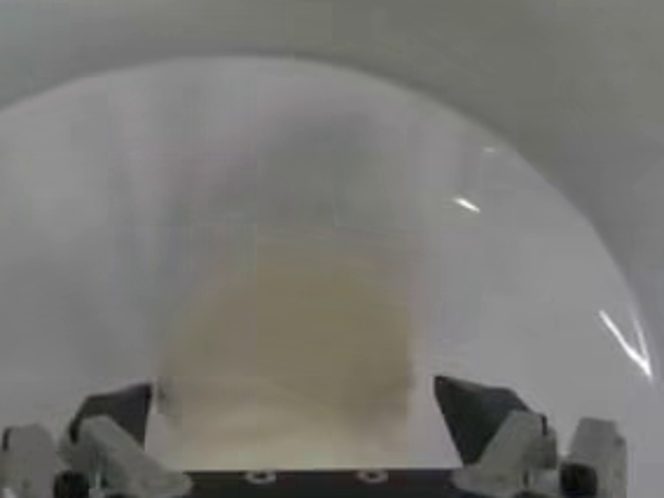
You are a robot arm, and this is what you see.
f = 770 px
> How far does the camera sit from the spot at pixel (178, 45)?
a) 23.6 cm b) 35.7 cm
a)
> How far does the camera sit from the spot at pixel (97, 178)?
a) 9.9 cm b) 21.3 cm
b)
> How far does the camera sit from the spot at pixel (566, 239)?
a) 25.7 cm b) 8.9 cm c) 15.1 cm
a)
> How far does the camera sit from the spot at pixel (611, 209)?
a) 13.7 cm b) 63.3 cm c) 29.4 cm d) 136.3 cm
c)
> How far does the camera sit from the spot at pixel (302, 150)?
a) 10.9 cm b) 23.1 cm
b)
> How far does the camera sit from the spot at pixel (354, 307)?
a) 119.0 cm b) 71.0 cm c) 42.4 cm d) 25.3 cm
d)
